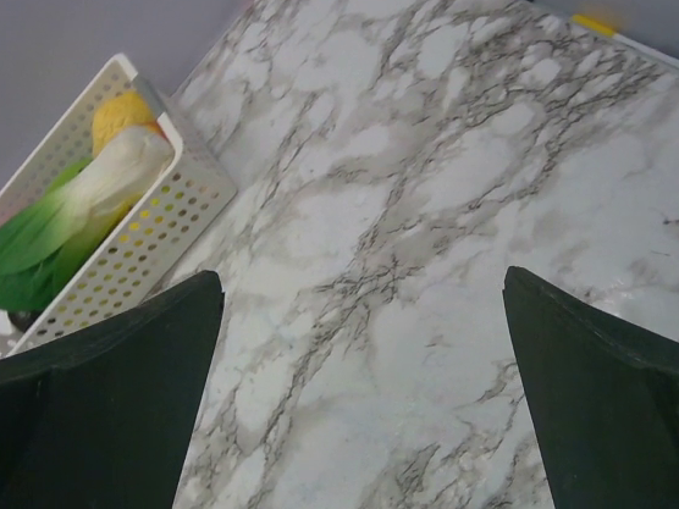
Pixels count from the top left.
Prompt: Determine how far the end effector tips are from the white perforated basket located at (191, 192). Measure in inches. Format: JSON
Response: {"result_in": 13.3}

